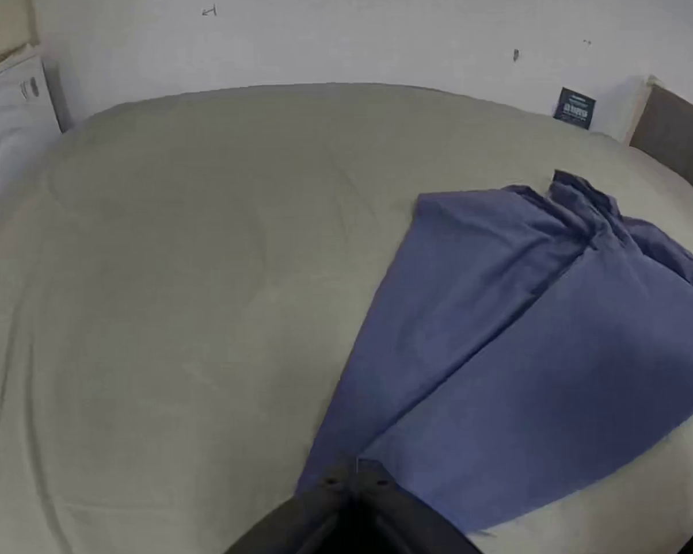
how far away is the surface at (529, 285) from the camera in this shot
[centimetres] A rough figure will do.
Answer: 28cm
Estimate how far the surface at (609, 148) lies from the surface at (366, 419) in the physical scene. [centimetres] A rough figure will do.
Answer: 113cm
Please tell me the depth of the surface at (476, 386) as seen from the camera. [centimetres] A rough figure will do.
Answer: 21cm
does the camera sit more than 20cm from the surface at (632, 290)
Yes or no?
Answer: yes
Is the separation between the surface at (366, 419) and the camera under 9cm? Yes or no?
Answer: no
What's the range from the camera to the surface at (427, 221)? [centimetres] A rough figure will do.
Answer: 33cm
